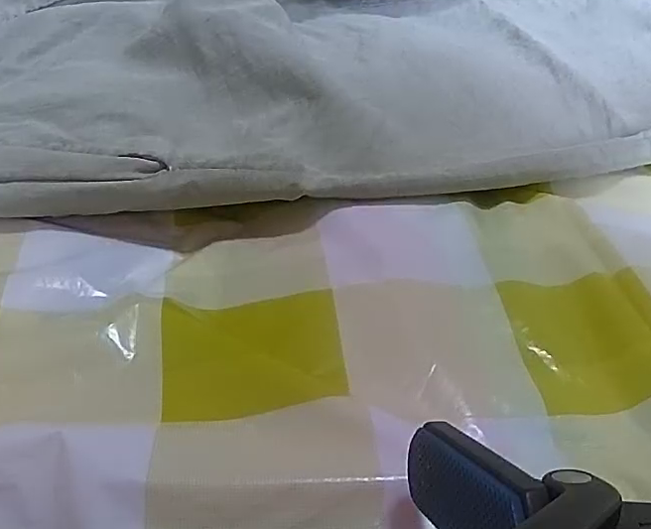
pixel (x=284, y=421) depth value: 18.8cm
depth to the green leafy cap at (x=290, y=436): not in frame
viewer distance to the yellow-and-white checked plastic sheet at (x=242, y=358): 21.0cm
